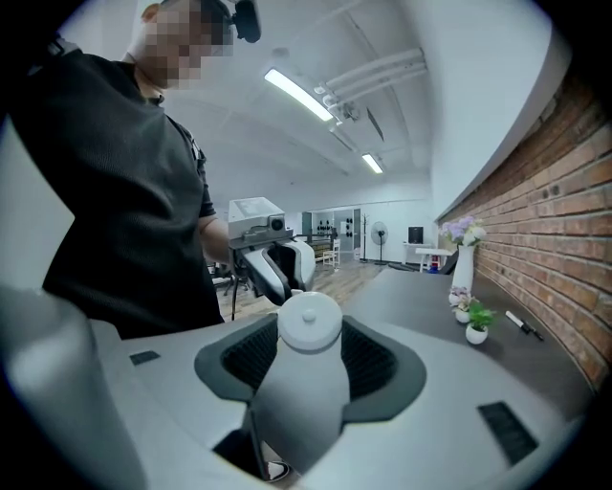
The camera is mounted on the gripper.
### the point at (x=416, y=173) vs the round white tape measure at (x=310, y=321), which is further away
The point at (x=416, y=173) is further away.

### Check whether the point at (x=356, y=160) lies at a greater depth than the point at (x=372, y=191).
no

### Which is at less depth: the point at (x=384, y=245) or the point at (x=319, y=371)?
The point at (x=319, y=371) is closest.

### distance from camera to the point at (x=395, y=240)?
4.28 metres from the camera.

### In the actual world, the point at (x=372, y=191) is how far from the round white tape measure at (x=310, y=321)?
Looks like 5.36 metres.

### Let me know the depth of the point at (x=335, y=163).
Roughly 4.07 metres from the viewpoint.

### How long would a straight line from the point at (x=384, y=245) to the point at (x=395, y=240) be?
I'd say 0.39 metres.

### How far does the point at (x=356, y=160) sit from the point at (x=416, y=173)?
I'd say 1.92 metres.

